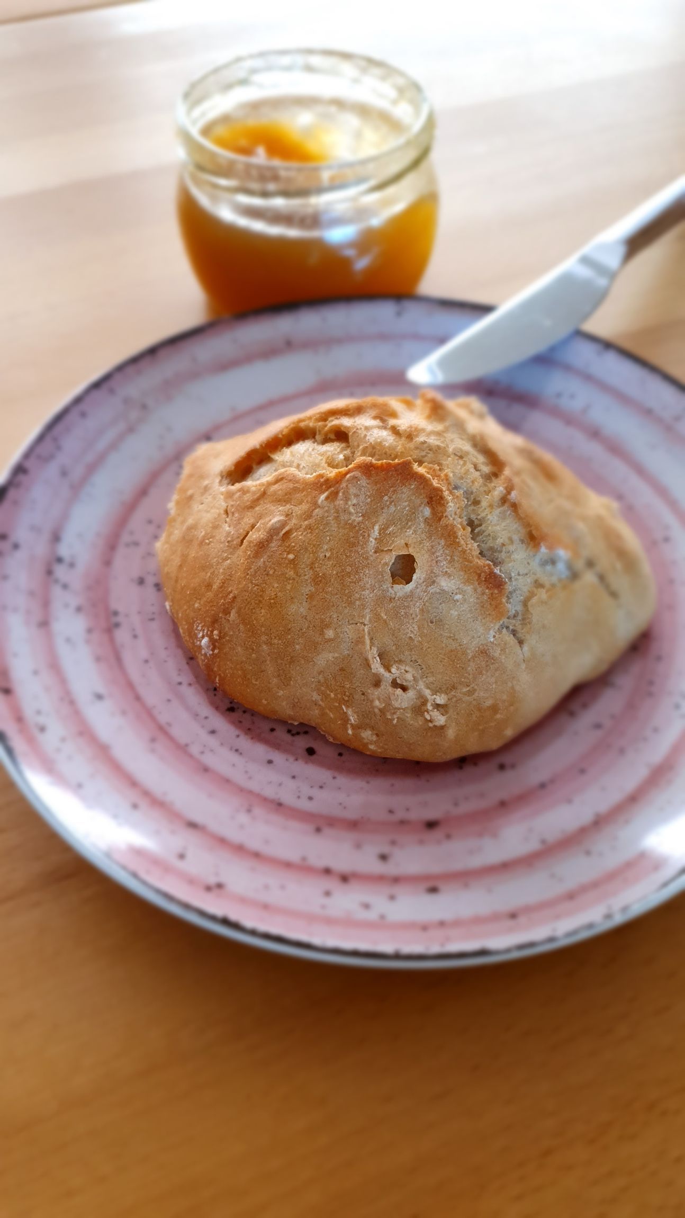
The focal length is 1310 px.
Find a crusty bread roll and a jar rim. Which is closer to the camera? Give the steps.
Crusty bread roll: at (399, 575), depth: about 31.9 cm
Jar rim: at (300, 169), depth: about 38.3 cm
Comparison: 31.9 < 38.3
Closer to the camera: crusty bread roll
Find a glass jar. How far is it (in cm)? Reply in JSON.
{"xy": [312, 196], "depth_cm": 38.7}
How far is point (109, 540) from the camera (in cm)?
36.7
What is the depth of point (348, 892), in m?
0.303
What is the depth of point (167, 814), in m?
0.312
